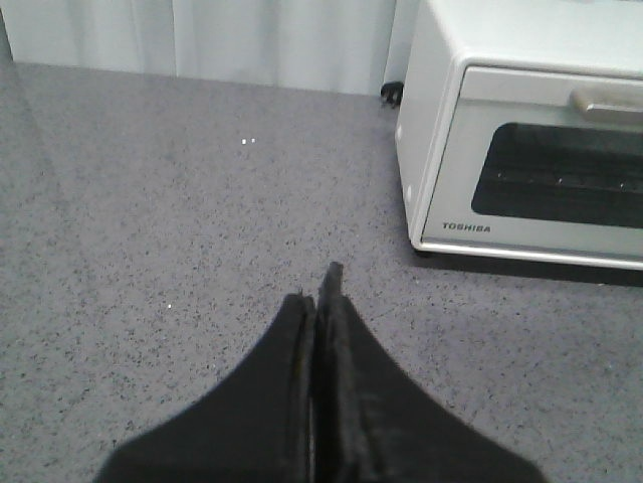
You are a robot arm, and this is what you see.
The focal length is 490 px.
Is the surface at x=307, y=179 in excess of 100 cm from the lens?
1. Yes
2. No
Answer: 2. No
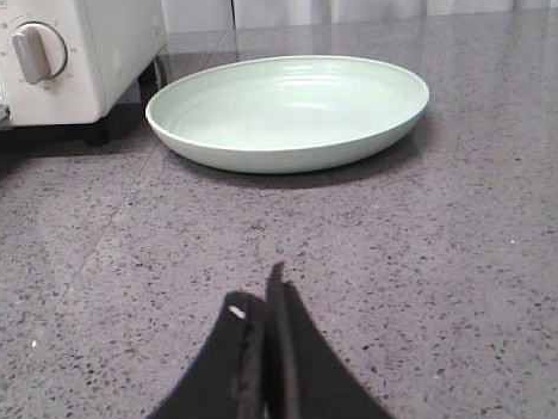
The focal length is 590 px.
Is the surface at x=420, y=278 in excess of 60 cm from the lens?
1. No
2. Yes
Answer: 1. No
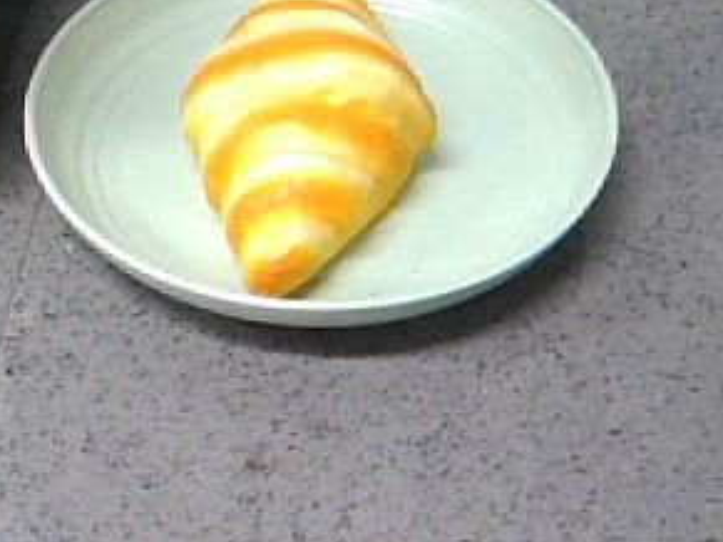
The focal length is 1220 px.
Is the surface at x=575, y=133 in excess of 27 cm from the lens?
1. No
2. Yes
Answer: 2. Yes
